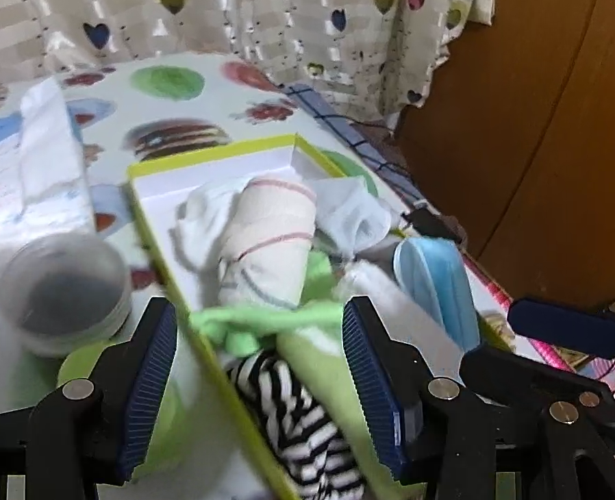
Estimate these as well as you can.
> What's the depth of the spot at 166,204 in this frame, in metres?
0.308 m
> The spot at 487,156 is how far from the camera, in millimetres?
960 mm
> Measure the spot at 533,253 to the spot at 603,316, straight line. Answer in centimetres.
90.5 cm
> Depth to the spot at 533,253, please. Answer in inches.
36.7 in
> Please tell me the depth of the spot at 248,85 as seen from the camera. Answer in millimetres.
472 mm
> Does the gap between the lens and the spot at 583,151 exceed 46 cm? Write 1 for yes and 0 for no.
1
